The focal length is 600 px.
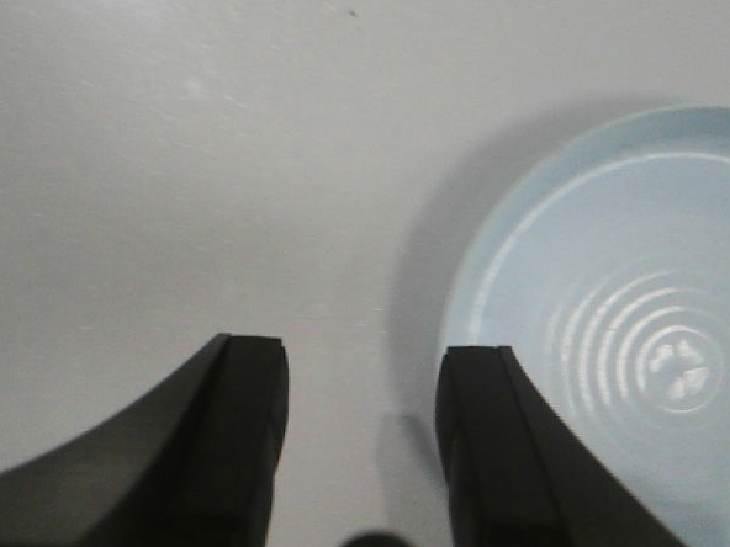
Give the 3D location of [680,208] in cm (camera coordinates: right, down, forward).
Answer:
(11.3, -2.3, 21.7)

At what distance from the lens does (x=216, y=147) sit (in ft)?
0.698

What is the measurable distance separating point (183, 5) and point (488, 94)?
11.1cm

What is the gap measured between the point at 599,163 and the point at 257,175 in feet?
0.402

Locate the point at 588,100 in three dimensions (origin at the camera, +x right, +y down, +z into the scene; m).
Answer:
(0.080, -0.062, 0.214)

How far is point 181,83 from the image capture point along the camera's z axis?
21.0 centimetres

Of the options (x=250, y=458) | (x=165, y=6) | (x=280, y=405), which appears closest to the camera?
(x=250, y=458)

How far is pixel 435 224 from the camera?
0.216 meters

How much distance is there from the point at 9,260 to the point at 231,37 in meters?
0.110

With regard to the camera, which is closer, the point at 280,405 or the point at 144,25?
the point at 280,405

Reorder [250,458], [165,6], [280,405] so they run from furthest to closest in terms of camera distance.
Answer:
[165,6], [280,405], [250,458]

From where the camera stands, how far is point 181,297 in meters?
0.218

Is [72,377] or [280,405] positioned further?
[72,377]

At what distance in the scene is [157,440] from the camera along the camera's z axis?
7.8 cm

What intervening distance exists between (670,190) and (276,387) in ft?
0.578

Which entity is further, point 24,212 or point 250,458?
point 24,212

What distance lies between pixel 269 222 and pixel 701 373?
0.544 ft

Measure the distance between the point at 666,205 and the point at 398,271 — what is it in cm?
9.9

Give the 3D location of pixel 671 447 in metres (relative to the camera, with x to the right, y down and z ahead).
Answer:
(0.112, 0.063, 0.224)

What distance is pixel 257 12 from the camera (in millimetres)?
209

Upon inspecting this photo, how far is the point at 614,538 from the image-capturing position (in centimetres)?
6.7

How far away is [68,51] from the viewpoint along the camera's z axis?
0.682 ft

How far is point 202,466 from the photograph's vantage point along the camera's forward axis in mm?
80
